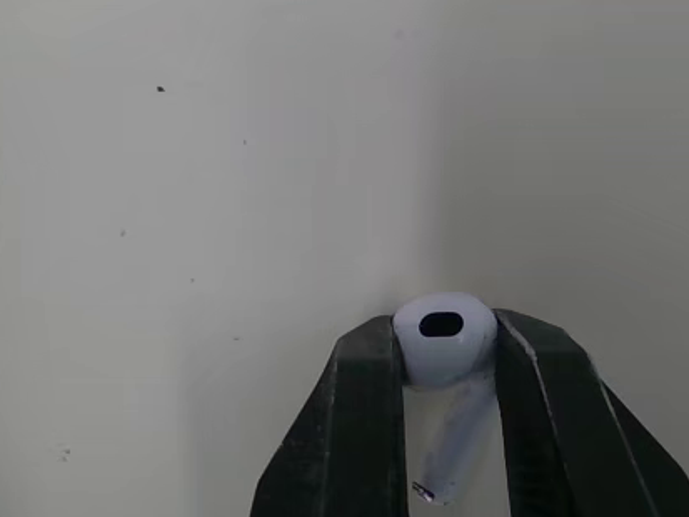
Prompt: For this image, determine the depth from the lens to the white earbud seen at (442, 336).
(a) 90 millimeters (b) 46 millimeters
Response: a

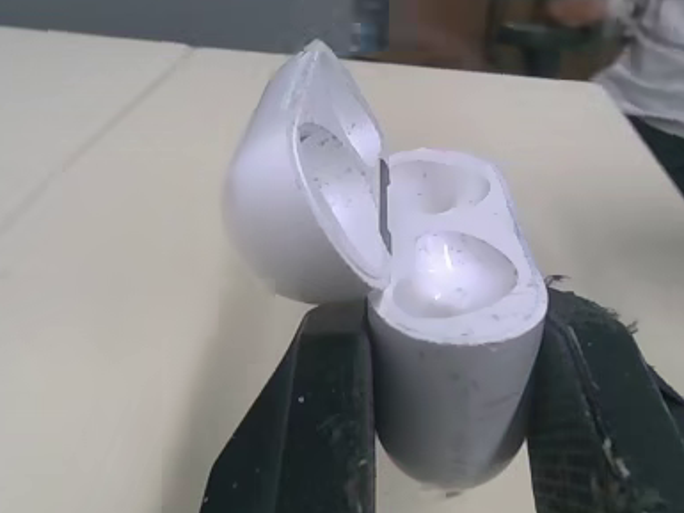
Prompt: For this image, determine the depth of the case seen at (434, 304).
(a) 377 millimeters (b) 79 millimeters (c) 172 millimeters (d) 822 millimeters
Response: b

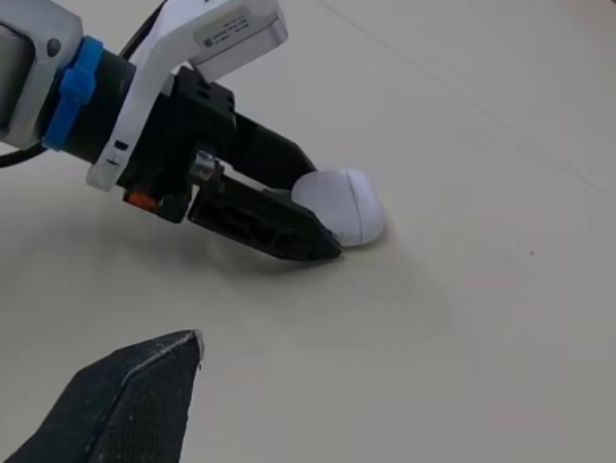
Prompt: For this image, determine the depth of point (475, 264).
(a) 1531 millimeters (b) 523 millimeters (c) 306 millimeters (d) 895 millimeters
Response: c

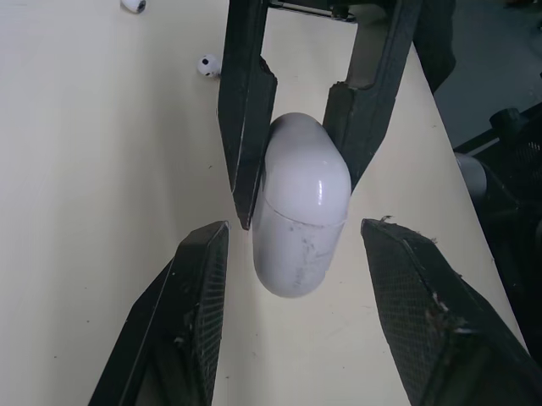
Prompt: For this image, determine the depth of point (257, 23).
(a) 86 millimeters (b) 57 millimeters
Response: a

